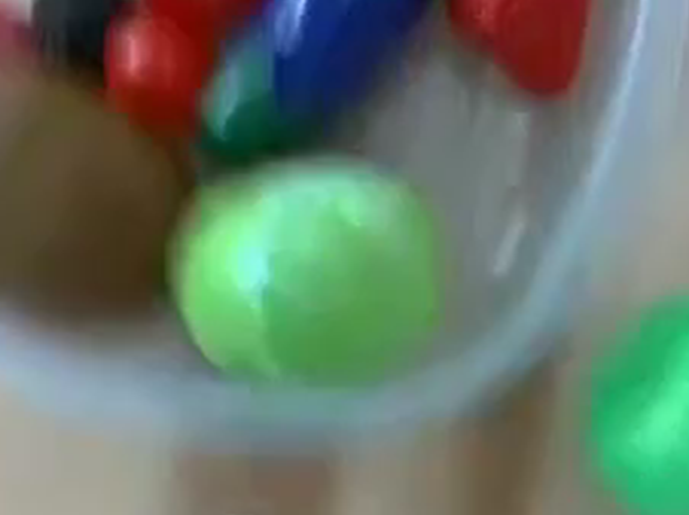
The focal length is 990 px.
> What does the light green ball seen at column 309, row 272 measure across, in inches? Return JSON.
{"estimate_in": 2.1}
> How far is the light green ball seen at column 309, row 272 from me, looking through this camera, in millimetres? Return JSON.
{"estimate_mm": 185}
